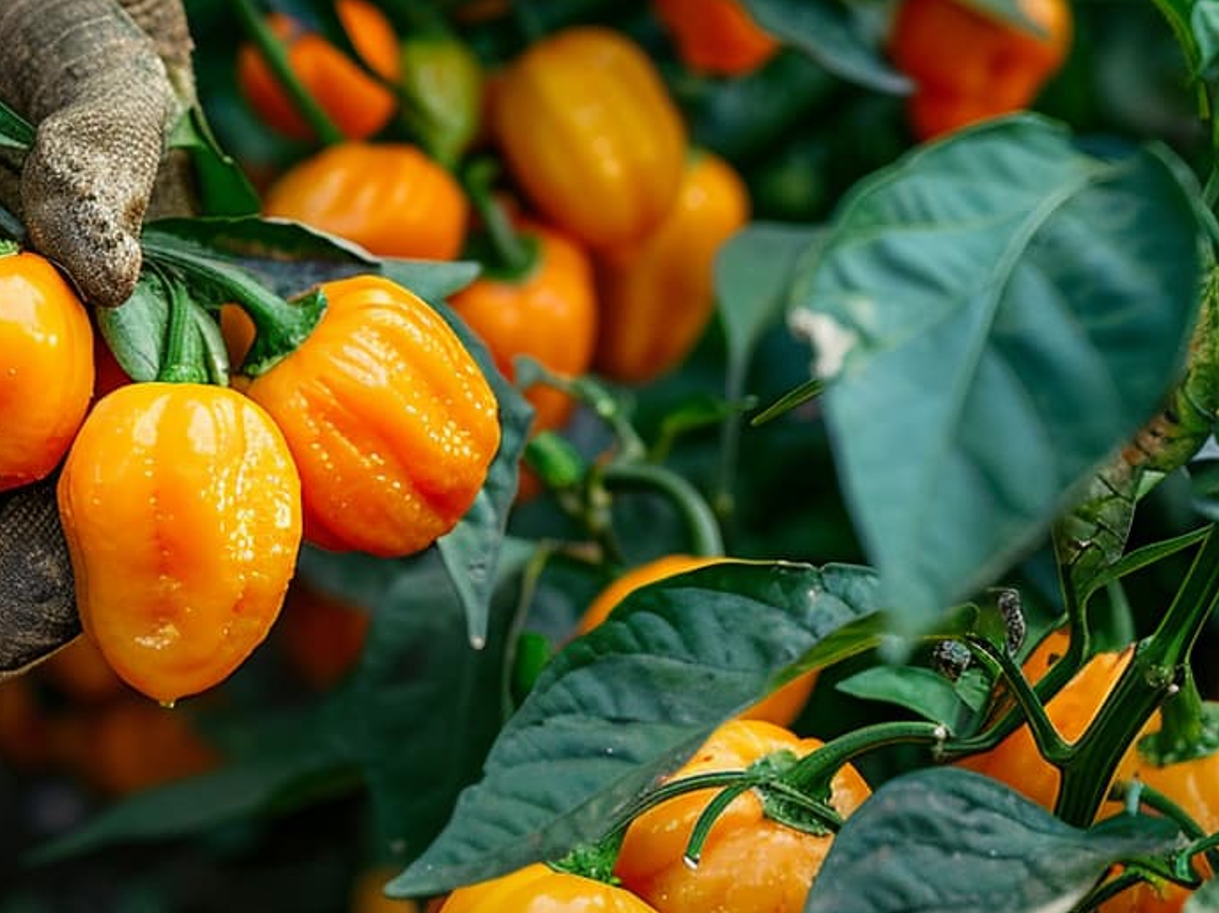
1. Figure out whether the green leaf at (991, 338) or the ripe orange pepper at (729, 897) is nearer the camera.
green leaf
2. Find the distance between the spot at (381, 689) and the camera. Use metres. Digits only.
0.751
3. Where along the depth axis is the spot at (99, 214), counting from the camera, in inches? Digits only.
24.3
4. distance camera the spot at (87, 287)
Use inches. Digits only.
24.7
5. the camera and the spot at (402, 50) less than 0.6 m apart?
no
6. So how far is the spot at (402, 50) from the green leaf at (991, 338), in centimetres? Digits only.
38.3
